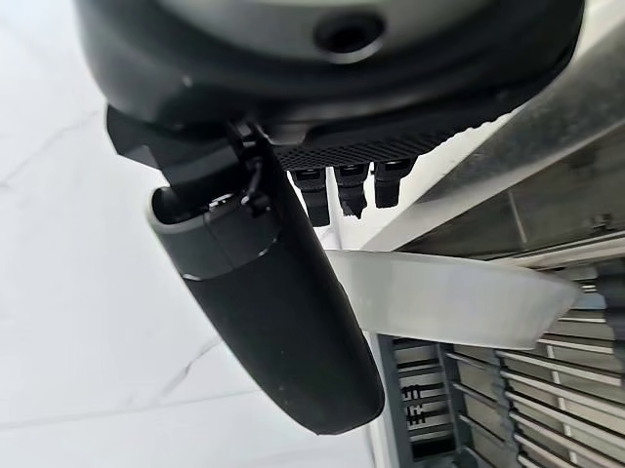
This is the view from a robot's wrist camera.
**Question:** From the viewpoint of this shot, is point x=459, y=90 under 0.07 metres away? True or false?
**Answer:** True

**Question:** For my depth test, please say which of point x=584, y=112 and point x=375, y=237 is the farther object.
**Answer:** Point x=375, y=237

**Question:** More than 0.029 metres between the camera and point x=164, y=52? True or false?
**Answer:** True

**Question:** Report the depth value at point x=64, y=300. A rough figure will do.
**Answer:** 0.47 metres

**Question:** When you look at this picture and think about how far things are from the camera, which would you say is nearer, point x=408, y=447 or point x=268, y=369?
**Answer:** Point x=268, y=369

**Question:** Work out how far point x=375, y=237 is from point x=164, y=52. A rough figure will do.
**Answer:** 0.26 metres

